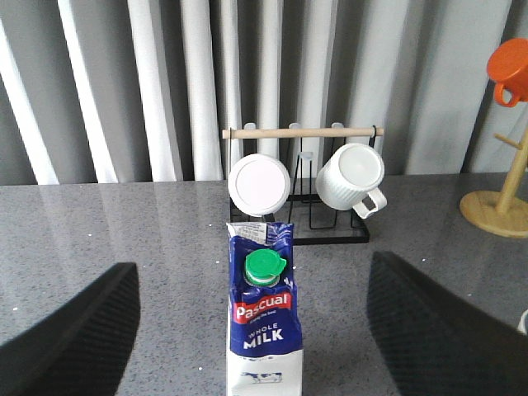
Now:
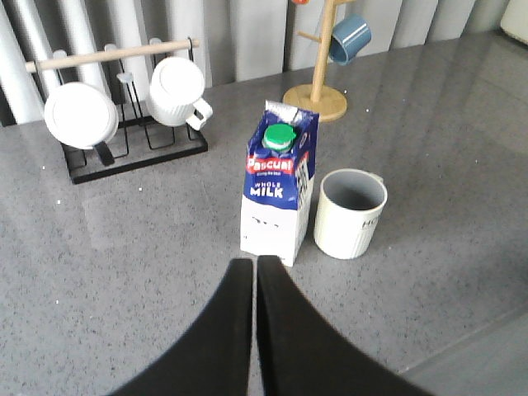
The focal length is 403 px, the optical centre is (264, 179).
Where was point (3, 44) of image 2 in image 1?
[205, 112]
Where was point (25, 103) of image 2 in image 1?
[207, 163]
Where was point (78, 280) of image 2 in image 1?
[222, 350]
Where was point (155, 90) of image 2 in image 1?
[331, 171]
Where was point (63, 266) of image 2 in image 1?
[212, 331]
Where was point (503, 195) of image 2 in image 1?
out of view
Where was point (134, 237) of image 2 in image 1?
hidden
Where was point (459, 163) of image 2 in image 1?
out of view
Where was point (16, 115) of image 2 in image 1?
[196, 172]
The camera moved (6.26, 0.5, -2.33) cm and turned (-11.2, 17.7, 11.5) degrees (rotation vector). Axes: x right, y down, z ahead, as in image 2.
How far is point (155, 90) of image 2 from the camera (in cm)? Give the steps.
Match in image 1: (331, 171)
Lens distortion: small
Corrected for the turn = (331, 171) rotated by (11.2, -17.7, -11.5) degrees = (195, 90)
Parallax in x = 195 - 155 = 40 px
Pixels from centre = 195 - 264 = -69 px
Depth = (focal length · move right - pixels from centre · move ahead) / parallax = (403 · 6.26 - (-69) · (-2.33)) / 40 = (2522.78 - 160.77) / 40 = 2362.01 / 40 = 59.1 cm
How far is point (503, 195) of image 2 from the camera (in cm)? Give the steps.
Match in image 1: out of view, so can't triangulate
Depth by eye ≈ 63.2 cm
